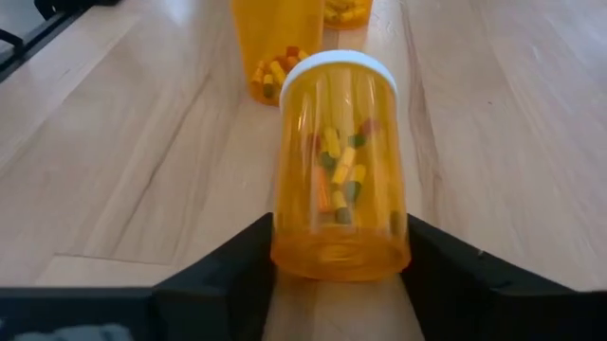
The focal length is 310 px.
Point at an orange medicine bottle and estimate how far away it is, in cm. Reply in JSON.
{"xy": [340, 213], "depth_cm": 7.9}
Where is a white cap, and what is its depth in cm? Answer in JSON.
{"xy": [336, 56], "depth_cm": 10.4}
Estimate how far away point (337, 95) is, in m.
0.098
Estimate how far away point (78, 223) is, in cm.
11.4
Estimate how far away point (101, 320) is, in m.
0.036
